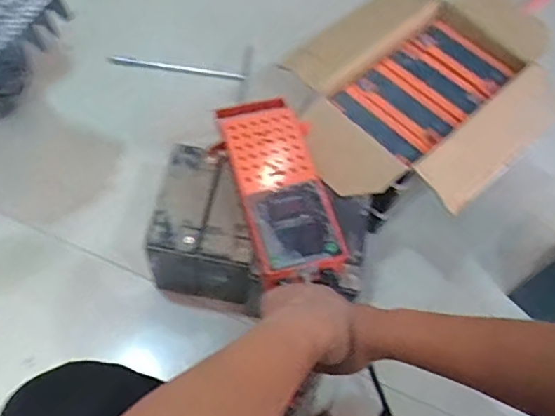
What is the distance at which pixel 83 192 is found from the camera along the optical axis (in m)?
0.944

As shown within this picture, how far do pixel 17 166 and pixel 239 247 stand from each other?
1.483 ft

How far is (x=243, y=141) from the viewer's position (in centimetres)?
76.6

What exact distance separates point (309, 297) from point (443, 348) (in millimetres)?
116

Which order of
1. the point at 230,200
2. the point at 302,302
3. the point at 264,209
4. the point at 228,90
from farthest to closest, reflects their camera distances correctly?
1. the point at 228,90
2. the point at 230,200
3. the point at 264,209
4. the point at 302,302

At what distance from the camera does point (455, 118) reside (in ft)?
2.875

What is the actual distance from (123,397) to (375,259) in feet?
2.241

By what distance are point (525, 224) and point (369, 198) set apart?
1.258ft

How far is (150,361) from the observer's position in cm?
82.5

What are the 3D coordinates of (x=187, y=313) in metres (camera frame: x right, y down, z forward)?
(-0.145, 0.170, 0.845)

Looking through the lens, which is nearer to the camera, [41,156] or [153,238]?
[153,238]

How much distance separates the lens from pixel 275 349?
0.383 meters

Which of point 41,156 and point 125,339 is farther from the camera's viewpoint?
point 41,156

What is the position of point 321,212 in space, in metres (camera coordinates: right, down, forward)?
(0.058, 0.007, 0.709)

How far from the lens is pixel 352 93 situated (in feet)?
2.843

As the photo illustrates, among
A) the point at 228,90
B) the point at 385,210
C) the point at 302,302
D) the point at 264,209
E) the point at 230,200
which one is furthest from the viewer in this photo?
the point at 228,90

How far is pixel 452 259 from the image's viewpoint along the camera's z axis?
2.998 feet

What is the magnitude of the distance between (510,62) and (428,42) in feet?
0.477

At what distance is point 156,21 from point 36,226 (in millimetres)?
633

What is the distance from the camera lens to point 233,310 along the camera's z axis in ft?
2.779

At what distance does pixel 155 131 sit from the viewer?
3.735 feet

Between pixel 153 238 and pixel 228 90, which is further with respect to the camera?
pixel 228 90

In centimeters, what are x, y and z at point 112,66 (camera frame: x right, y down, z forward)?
(-33.8, -28.8, 108.7)
